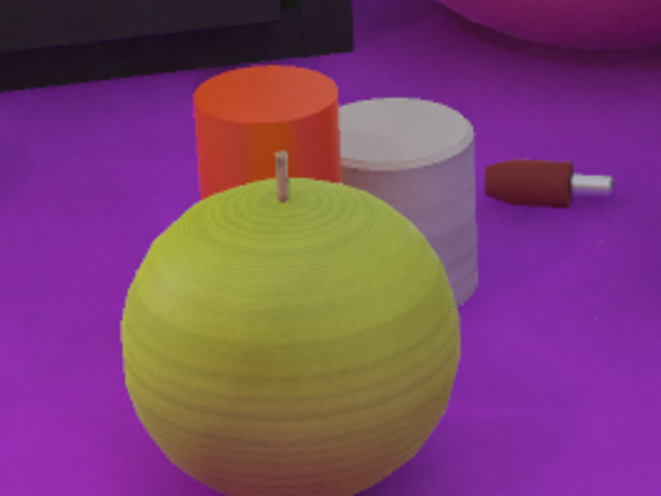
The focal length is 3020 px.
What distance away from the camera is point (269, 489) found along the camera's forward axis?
60.4 centimetres

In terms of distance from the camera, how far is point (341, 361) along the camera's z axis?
589 millimetres

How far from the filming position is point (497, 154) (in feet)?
2.546

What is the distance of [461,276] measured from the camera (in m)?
0.697

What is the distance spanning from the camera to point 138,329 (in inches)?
23.83

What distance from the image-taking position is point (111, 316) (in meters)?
0.705
